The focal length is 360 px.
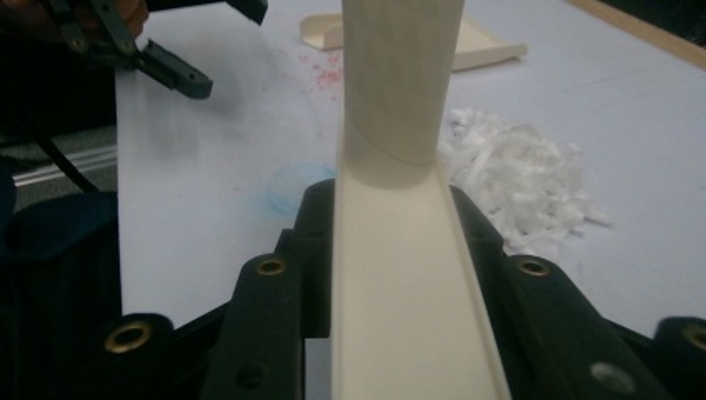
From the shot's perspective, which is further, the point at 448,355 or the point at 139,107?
the point at 139,107

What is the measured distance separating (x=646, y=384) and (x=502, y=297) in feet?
0.09

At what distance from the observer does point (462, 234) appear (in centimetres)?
8.2

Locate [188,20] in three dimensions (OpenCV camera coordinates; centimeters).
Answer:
(-16.6, -18.2, 36.5)

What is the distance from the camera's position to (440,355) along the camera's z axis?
0.207ft

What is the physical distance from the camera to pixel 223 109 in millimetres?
272

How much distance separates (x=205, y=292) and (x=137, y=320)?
12.2 cm

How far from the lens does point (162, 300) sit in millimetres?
173

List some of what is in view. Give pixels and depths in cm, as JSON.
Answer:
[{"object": "scraps", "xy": [515, 179], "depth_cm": 22.2}]

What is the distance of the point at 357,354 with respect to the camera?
6.4 cm

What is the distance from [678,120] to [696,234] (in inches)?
4.88

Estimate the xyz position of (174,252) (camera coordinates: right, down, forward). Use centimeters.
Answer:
(-9.4, 2.8, 19.1)

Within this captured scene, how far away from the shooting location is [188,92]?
0.22 m

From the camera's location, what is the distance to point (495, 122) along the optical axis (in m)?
0.27

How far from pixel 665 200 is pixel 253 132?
0.27m

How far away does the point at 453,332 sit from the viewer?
66mm

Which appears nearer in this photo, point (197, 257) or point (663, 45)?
point (197, 257)

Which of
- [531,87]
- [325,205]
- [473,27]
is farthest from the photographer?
[473,27]
